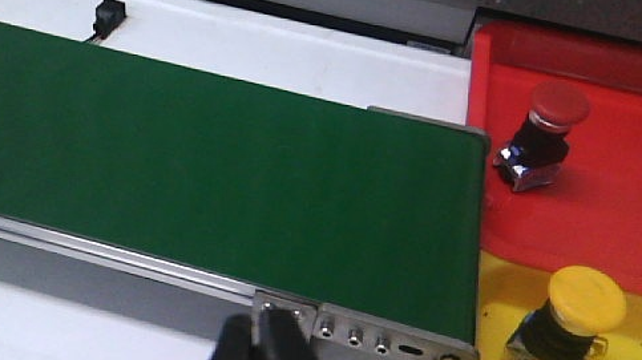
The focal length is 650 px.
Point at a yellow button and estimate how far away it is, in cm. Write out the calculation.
Location: (588, 300)
Endpoints: (550, 300), (625, 300)
Span in pixels = 625 - 550 = 75 px
Actual span ≈ 3.7 cm
Depth = focal length × actual span / span in pixels = 650 × 3.7 / 75 = 32.1 cm
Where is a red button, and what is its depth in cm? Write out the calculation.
Location: (558, 101)
Endpoints: (532, 104), (589, 104)
Span in pixels = 589 - 532 = 57 px
Actual span ≈ 3.6 cm
Depth = focal length × actual span / span in pixels = 650 × 3.6 / 57 = 41.1 cm
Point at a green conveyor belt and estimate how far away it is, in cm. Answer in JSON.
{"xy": [263, 186], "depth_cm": 37.6}
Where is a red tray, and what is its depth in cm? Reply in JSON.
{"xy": [609, 217], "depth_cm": 46.9}
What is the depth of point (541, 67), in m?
0.564
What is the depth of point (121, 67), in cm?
43.1
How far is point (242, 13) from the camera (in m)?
0.594
